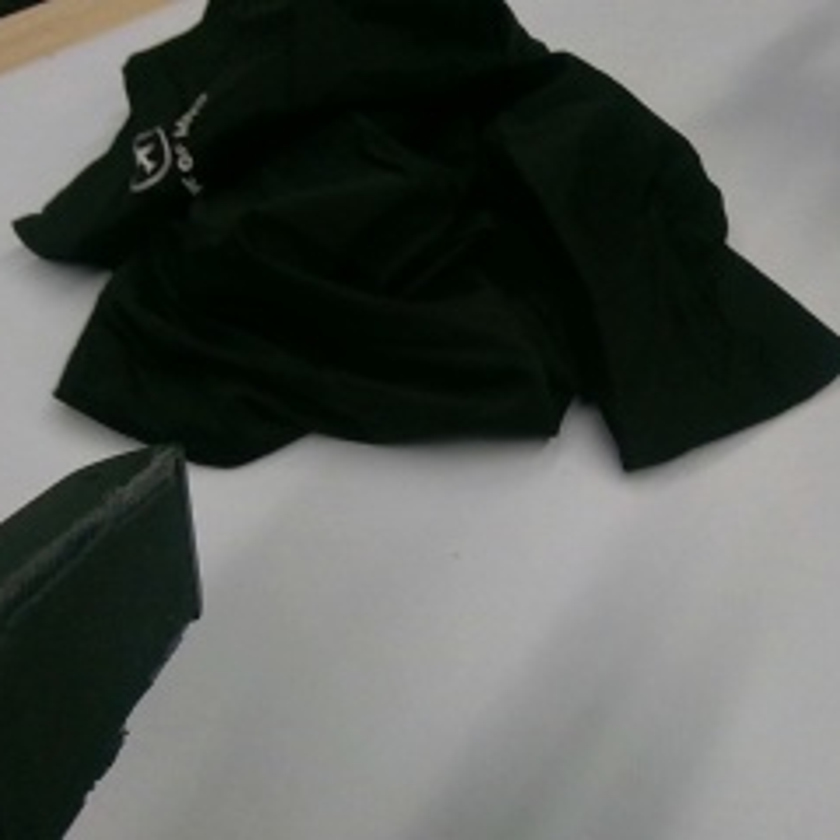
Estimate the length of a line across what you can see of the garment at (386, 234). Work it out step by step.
True span ≈ 25.5 cm
Edge pixels: (19, 231), (726, 237)
Apparent span = √((726 − 19)² + (237 − 231)²) = 707 px
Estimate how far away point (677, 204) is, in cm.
27.1
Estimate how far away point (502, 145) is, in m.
0.26
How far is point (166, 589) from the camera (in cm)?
8.1
